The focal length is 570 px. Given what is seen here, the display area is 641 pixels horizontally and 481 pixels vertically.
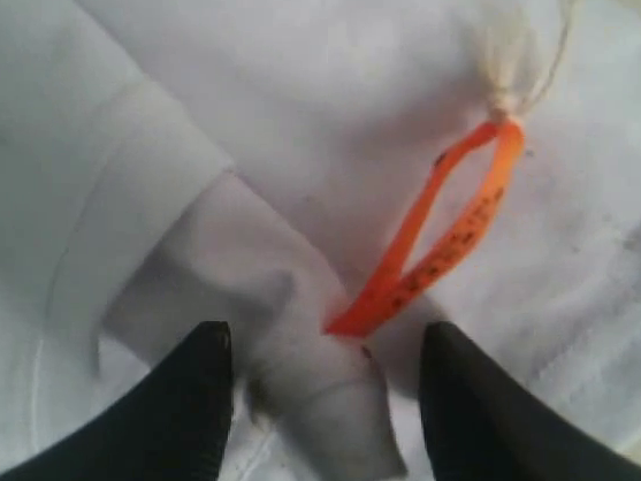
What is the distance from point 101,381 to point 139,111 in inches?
2.57

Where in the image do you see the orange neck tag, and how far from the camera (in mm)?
(463, 236), 120 mm

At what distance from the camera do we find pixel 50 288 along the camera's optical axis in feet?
0.46

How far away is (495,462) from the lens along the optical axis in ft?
0.26

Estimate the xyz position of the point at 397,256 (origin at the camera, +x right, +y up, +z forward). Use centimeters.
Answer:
(1.7, -0.3, 12.5)

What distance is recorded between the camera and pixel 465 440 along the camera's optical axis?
0.305ft

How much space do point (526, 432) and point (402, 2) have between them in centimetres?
9.1

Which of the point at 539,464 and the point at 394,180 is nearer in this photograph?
the point at 539,464

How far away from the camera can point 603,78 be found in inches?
4.55

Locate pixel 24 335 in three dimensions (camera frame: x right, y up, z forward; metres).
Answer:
(-0.073, -0.023, 0.145)

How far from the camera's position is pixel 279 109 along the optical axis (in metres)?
0.13

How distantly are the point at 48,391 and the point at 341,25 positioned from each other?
0.11 metres

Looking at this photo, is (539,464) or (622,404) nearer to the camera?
(539,464)

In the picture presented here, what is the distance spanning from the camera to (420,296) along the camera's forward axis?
12.7cm

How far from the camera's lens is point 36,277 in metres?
0.14

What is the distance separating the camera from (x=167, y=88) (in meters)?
0.14

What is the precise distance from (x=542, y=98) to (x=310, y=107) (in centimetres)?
5.1
